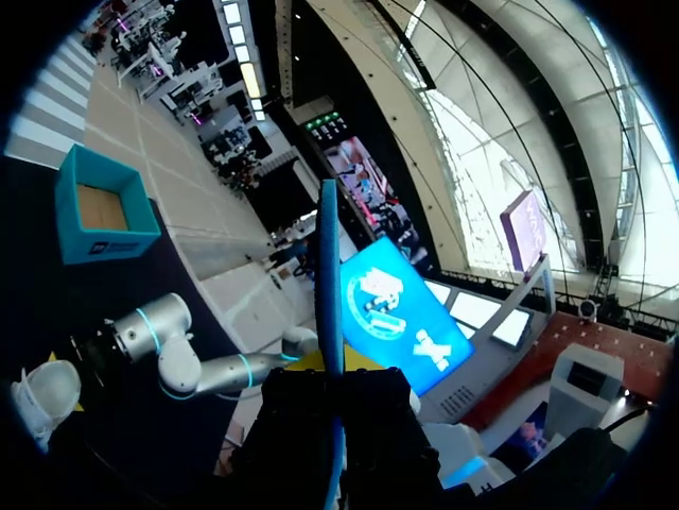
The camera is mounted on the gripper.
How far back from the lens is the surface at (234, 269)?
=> I'd estimate 146.2 in.
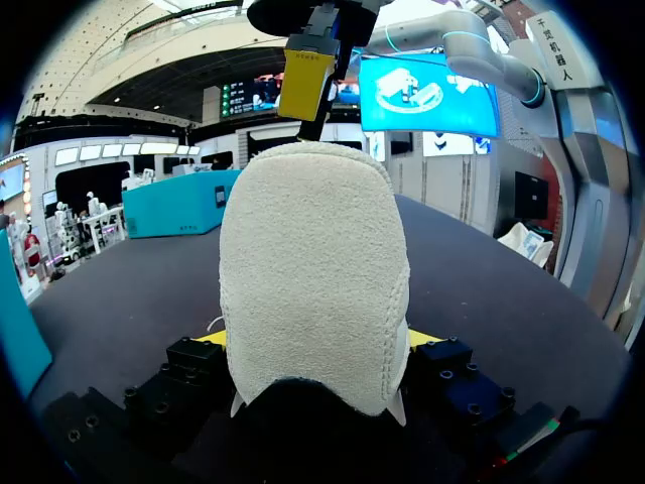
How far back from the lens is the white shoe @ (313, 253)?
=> I'd estimate 2.1 in.
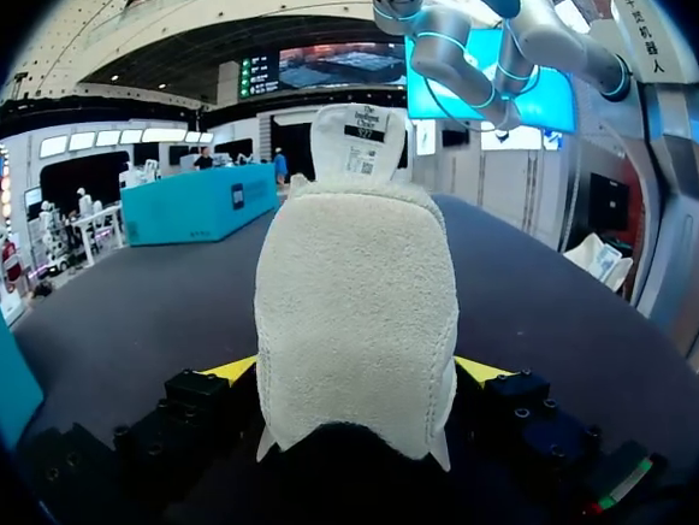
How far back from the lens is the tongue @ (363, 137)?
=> I'd estimate 6.9 in.
